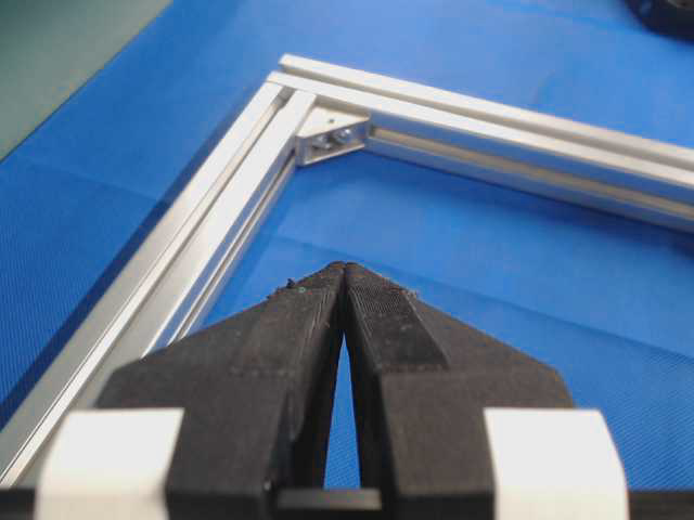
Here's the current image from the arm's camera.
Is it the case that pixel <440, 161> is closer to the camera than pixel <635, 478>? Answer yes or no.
No
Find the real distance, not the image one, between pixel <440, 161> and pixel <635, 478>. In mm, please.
175
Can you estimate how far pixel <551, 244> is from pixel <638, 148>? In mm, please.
67
